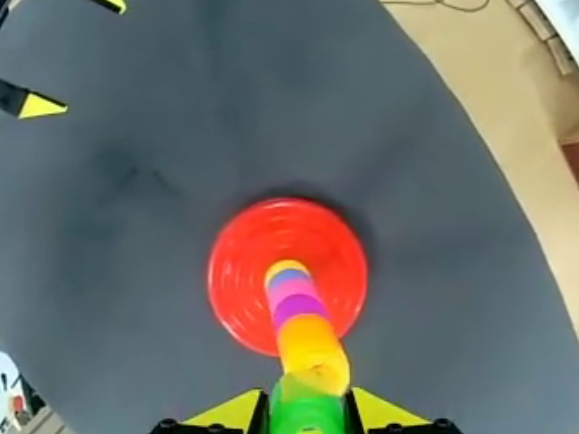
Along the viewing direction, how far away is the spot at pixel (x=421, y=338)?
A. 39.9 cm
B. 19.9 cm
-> A. 39.9 cm
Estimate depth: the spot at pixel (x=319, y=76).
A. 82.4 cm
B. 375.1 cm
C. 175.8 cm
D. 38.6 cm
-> D. 38.6 cm
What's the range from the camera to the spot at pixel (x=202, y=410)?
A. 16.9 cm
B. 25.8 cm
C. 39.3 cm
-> C. 39.3 cm
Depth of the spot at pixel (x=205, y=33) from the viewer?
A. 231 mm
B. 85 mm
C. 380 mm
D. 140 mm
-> C. 380 mm
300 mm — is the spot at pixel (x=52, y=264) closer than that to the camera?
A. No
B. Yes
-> A. No
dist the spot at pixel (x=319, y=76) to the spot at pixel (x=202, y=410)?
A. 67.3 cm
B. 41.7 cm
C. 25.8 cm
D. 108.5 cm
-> B. 41.7 cm
